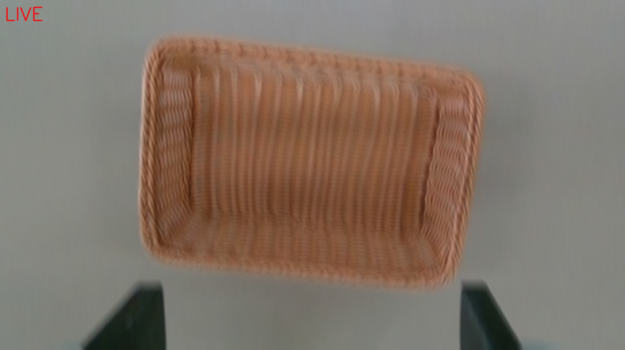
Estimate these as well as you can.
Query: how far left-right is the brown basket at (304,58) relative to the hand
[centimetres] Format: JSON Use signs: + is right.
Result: {"right_cm": -3.1}
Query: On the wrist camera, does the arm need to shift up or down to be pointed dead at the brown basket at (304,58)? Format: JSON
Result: {"result": "up"}
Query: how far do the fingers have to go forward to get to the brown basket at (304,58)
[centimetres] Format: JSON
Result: {"result_cm": 34.6}
